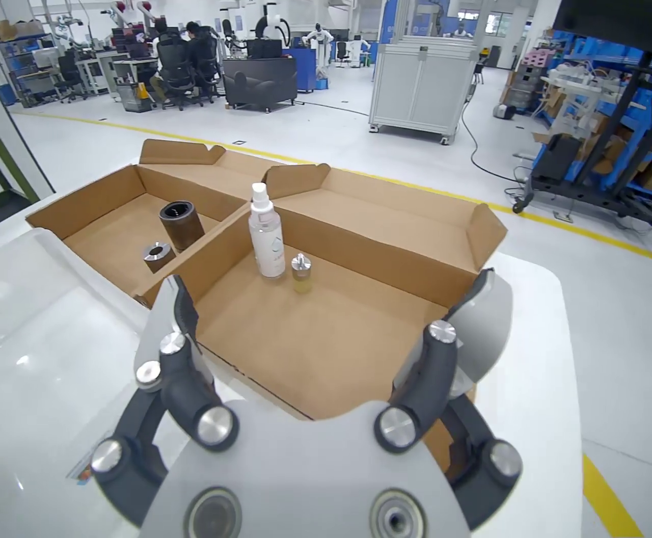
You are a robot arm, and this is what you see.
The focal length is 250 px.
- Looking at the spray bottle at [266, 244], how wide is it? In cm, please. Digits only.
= 3.9
